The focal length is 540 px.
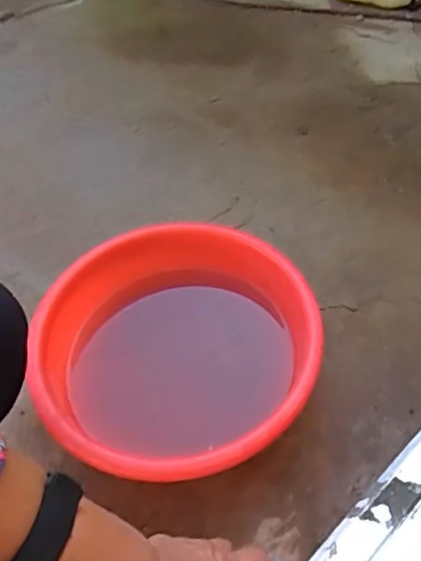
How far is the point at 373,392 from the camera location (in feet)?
2.57

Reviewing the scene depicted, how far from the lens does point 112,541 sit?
33.2 cm

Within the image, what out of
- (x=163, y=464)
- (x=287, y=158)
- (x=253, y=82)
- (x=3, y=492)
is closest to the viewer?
(x=3, y=492)

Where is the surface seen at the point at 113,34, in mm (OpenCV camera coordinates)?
(-245, -633, 1376)

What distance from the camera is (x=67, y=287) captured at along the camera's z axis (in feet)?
2.52

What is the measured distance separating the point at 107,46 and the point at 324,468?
3.659 feet

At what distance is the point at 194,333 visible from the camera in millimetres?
901

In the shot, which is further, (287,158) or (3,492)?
(287,158)

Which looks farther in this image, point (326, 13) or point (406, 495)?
point (326, 13)

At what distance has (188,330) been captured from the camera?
90.6 cm

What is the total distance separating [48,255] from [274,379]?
0.41 meters

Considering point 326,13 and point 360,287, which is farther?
point 326,13

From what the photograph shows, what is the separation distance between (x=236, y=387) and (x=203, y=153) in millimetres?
495

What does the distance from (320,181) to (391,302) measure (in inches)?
11.84

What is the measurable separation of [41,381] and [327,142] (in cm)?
71.1

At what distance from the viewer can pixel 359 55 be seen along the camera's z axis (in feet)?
4.30

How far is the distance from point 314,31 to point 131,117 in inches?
24.09

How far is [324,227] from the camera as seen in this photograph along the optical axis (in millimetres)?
961

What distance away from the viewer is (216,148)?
1113 millimetres

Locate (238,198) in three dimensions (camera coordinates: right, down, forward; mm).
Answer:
(54, -156, 1004)

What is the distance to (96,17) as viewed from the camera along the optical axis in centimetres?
140.9

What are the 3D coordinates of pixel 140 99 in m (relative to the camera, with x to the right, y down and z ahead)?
(-0.150, -0.400, 1.185)

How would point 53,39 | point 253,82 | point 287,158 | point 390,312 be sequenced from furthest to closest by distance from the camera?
1. point 53,39
2. point 253,82
3. point 287,158
4. point 390,312
